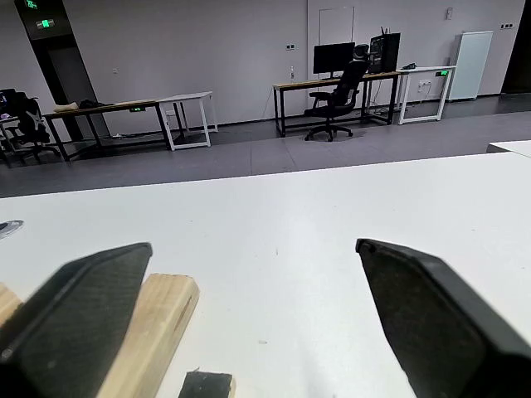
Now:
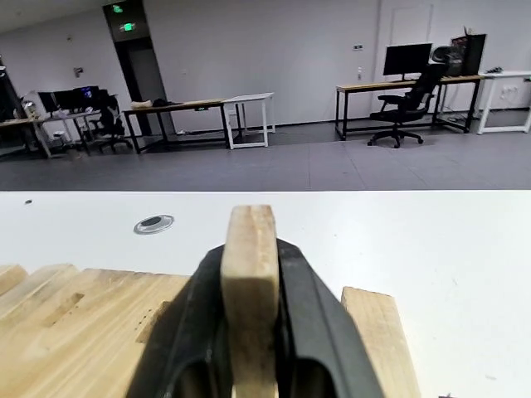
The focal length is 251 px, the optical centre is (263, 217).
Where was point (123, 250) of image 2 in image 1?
out of view
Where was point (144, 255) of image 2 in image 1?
out of view
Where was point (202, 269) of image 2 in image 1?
on the gripper
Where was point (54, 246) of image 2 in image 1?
out of view
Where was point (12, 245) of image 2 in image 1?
out of view
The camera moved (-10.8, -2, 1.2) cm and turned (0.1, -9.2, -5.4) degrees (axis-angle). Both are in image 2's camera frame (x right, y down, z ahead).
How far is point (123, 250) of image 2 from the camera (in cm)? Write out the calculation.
Match in image 1: out of view, so can't triangulate
Depth ≈ 30.8 cm
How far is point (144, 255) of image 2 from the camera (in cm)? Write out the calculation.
Match in image 1: out of view, so can't triangulate
Depth ≈ 29.6 cm
